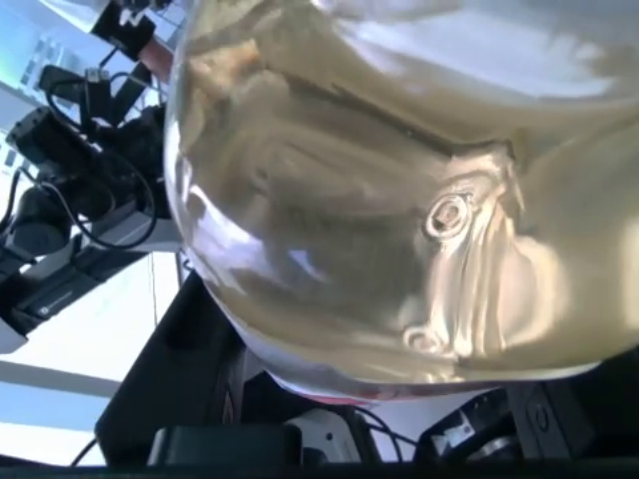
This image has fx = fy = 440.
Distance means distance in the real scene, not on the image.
Between the spot at <7, 302> and the spot at <15, 330>, the distance is 4.4 cm.
Between the spot at <53, 185> and the spot at <133, 232>, the distance is 9.8 cm.
Between the spot at <56, 304> and the spot at <92, 152>, the distance is 23.2 cm.
The range from the camera to the spot at <7, 302> is 55.5 cm.
Measured from the camera, the spot at <56, 304> is 57.4 cm away.
